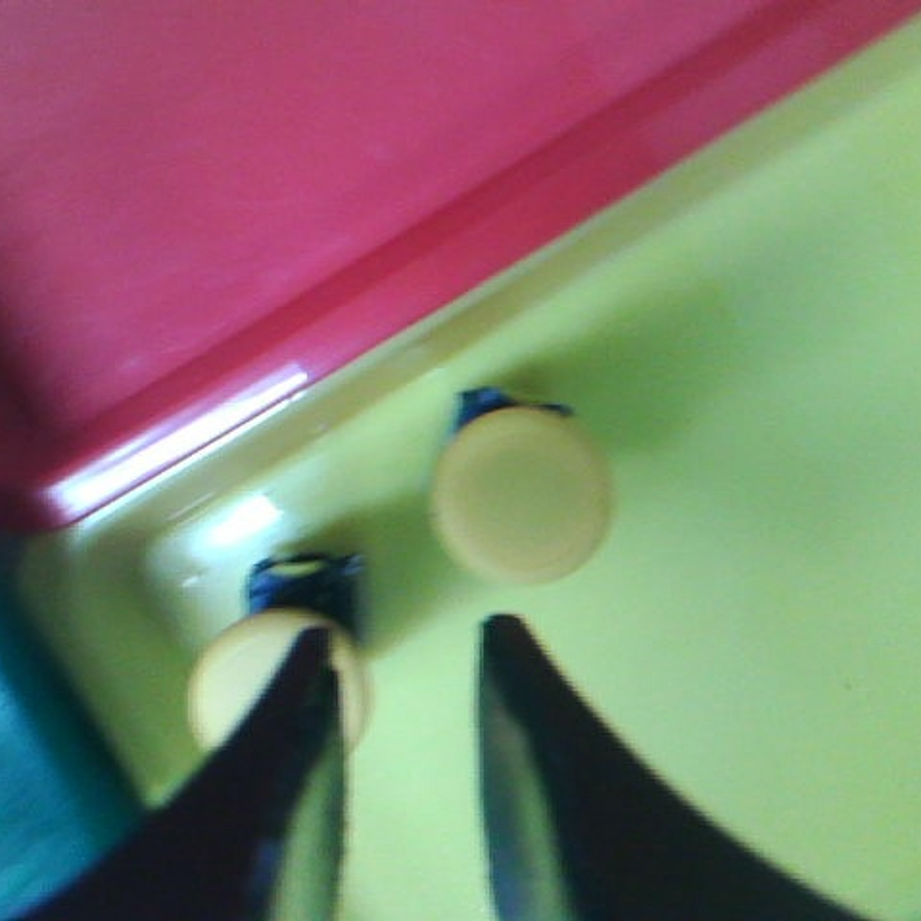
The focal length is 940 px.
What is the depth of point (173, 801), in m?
0.08
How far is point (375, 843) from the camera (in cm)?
28.5
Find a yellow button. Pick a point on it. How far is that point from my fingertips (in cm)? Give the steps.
Where the fingertips would meet: at (424, 697), depth ≈ 11.7 cm
Yellow button: at (524, 484), depth ≈ 19.8 cm
Ahead = object depth − fingertip depth = 19.8 − 11.7 = 8.1 cm
Right of the fingertips ≈ 2.3 cm
Down from the fingertips ≈ -2.2 cm
Total distance = √(ahead² + right² + down²) = √(8.1² + 2.3² + (-2.2)²) = 8.7 cm
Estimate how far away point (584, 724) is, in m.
0.09
